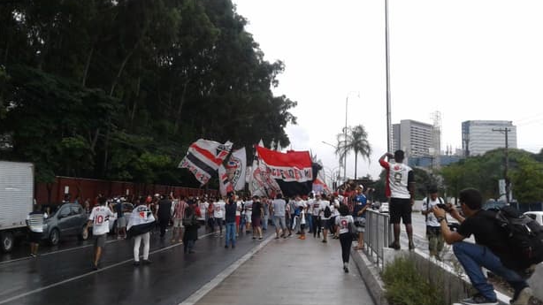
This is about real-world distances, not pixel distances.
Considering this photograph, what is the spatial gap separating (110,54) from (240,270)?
21.9 m

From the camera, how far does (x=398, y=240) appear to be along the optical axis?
1002 centimetres

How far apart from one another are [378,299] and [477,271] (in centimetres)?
310

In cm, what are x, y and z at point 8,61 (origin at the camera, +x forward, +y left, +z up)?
(2440, 1158, 401)

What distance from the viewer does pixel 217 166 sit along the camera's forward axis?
2584 centimetres

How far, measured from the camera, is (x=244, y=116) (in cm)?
4604

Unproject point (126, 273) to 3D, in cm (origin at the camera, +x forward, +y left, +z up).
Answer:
(1256, 327, -274)

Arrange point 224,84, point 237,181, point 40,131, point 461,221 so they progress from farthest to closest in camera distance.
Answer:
1. point 224,84
2. point 237,181
3. point 40,131
4. point 461,221

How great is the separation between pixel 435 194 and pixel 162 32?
20.6 meters

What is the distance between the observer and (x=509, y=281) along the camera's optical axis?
555 cm

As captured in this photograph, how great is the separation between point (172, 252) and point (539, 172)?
4789 cm

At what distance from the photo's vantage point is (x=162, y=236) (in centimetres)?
2332

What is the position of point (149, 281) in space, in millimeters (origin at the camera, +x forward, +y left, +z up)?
(11377, 2489, -2642)

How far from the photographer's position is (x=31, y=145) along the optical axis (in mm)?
23061

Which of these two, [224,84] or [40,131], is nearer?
[40,131]

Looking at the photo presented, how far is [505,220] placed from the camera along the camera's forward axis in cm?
539

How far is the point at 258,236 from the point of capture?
22270 millimetres

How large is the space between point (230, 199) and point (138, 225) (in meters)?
4.75

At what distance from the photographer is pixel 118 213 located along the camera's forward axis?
2420 centimetres

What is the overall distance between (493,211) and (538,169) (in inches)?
2218

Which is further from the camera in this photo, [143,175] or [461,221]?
[143,175]

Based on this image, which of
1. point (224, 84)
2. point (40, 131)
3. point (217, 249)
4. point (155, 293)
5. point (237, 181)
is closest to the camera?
point (155, 293)
